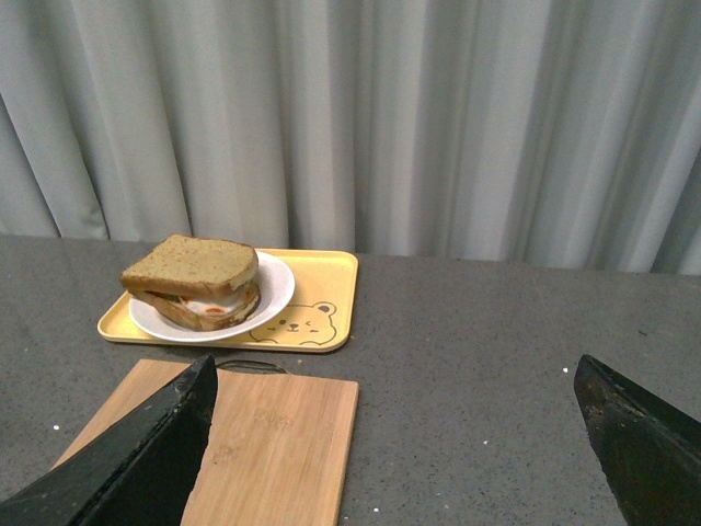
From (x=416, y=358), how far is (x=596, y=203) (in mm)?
373

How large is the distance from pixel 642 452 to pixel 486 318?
501 millimetres

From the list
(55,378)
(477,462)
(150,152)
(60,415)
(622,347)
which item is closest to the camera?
(477,462)

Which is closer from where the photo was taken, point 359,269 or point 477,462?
point 477,462

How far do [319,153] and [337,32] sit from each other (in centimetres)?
16.4

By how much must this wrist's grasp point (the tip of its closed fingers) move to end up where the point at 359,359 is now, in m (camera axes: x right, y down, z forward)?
(0.002, 0.082, 0.396)

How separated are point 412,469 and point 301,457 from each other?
0.315 ft

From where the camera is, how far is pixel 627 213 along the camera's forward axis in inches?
26.00

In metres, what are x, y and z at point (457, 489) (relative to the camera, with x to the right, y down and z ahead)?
(0.088, 0.183, 0.359)

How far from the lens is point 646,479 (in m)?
0.078

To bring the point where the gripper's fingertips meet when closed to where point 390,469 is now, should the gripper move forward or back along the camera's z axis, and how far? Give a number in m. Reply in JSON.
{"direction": "forward", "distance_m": 0.274}

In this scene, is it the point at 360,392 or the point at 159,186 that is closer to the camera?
the point at 360,392

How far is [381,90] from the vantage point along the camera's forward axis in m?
0.619

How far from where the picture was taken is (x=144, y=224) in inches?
28.10

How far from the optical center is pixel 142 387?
444 mm

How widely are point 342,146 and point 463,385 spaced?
378 mm

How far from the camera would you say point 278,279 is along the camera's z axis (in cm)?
58.3

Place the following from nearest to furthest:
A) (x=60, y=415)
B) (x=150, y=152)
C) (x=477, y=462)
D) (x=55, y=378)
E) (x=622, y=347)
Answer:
(x=477, y=462), (x=60, y=415), (x=55, y=378), (x=622, y=347), (x=150, y=152)

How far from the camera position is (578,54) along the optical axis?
1.871 ft

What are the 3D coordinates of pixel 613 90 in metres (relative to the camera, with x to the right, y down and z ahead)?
(0.338, -0.229, 0.556)

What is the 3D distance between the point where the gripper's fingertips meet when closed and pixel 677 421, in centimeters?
5.5

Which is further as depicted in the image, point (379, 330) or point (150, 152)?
point (150, 152)

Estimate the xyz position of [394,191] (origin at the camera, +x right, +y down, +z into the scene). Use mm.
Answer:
(68, -120, 680)

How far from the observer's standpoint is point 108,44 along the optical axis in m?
0.558

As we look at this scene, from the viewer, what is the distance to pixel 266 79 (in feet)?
1.967

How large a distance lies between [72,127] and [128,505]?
0.765 m

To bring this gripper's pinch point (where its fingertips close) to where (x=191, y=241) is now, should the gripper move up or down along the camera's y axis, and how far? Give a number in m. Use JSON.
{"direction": "up", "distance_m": 0.057}
